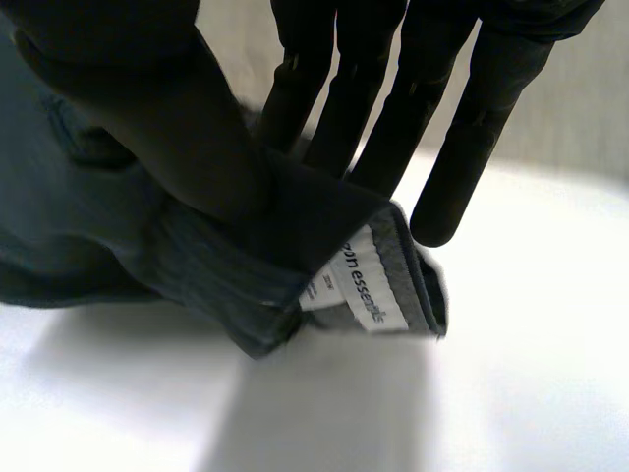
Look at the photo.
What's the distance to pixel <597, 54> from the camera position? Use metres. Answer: about 0.548 m
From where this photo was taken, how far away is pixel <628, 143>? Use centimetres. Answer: about 59.2 cm
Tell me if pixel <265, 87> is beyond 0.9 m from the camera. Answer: nope
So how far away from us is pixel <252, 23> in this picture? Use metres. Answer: about 0.617 m
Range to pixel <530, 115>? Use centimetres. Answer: about 60.3 cm
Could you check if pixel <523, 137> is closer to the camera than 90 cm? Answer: yep
